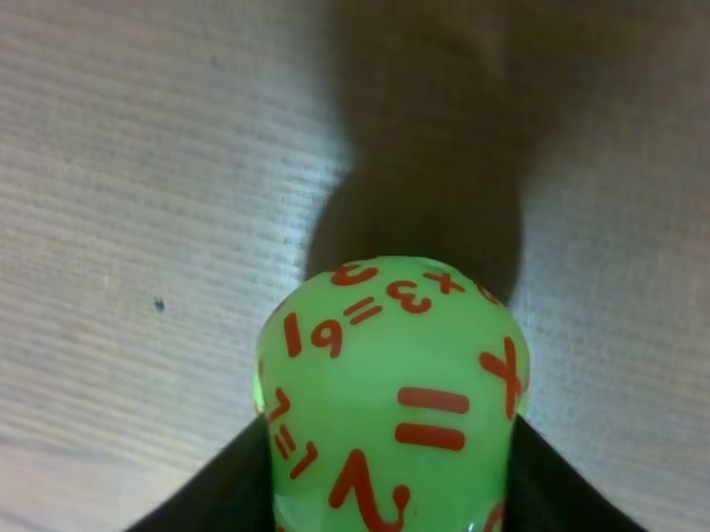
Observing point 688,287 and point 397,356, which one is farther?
point 688,287

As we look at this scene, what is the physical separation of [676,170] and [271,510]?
10.5cm

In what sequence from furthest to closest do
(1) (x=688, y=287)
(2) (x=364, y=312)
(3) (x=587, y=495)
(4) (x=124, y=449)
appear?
(4) (x=124, y=449), (1) (x=688, y=287), (2) (x=364, y=312), (3) (x=587, y=495)

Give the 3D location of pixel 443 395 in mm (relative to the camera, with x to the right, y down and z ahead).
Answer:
(13, 19, 70)

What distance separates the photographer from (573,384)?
131 mm

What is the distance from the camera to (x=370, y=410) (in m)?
0.07

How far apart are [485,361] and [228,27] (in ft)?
0.28

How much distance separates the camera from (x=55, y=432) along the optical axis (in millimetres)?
180

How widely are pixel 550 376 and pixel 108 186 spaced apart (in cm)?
12.8

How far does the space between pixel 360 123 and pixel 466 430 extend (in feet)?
0.23

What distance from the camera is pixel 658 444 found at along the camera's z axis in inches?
5.38

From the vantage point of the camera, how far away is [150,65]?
0.11 metres

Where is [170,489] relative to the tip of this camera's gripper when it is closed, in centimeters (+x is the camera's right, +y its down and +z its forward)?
(-7.5, 5.2, 9.1)

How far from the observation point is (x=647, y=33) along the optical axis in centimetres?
8.8

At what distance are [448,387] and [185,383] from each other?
110 mm

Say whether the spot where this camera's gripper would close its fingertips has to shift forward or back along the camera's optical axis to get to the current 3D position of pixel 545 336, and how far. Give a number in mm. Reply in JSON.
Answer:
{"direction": "forward", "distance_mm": 30}

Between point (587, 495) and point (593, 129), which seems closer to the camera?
point (587, 495)

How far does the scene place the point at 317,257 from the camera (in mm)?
125

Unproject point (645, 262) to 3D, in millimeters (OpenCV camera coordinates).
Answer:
(69, -1, 110)

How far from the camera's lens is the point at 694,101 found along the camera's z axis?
9.2 centimetres

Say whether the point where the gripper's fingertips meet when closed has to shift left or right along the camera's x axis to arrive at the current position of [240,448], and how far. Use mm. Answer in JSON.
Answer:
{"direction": "left", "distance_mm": 23}

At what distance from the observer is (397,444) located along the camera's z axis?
0.07 metres

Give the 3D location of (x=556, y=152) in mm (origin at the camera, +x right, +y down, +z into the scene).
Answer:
(44, -25, 102)

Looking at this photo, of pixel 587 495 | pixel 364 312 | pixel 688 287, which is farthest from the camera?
pixel 688 287

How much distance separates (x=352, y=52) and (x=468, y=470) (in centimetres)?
8.2

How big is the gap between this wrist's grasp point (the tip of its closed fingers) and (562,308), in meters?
0.06

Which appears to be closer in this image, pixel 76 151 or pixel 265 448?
pixel 265 448
